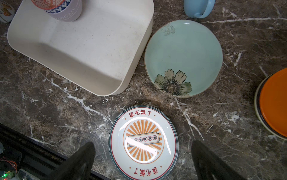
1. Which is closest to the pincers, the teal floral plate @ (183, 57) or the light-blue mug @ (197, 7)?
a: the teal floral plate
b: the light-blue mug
a
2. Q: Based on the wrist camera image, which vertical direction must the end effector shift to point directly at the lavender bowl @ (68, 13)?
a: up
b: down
a
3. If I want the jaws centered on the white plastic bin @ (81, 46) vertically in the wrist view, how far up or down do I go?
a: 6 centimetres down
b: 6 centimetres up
b
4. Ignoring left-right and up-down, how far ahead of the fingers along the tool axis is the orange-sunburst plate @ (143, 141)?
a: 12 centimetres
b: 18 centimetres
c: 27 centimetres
a
